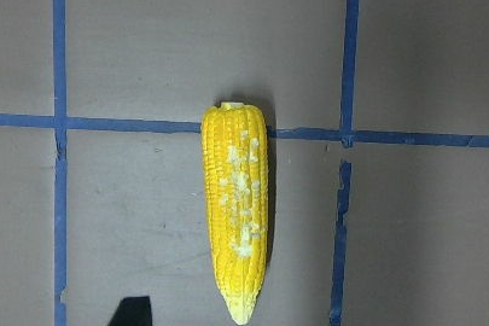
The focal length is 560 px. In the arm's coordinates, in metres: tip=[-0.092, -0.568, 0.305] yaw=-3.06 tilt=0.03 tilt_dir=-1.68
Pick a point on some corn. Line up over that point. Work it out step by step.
Corn: pixel (236, 159)
Going straight down, the gripper lands at: (290, 146)
Offset right in the picture: about -0.042 m
Offset up in the picture: about -0.003 m
Picture right, in the arm's axes = (cos(yaw), sin(yaw)) = (cos(-3.06), sin(-3.06)) = (-0.997, -0.082)
Picture up, in the arm's axes = (-sin(yaw), cos(yaw)) = (0.082, -0.997)
Move = offset right * picture right + offset up * picture up = -0.042 * (-0.997, -0.082) + (-0.003) * (0.082, -0.997) = (0.042, 0.006) m
Goal = tip + move = (-0.092, -0.568) + (0.042, 0.006) = (-0.050, -0.562) m
Distance to move = sqrt(0.042^2 + 0.006^2) = 0.042 m
Lined up before the move (within 0.02 m)? 0.042 >= 0.02, so no
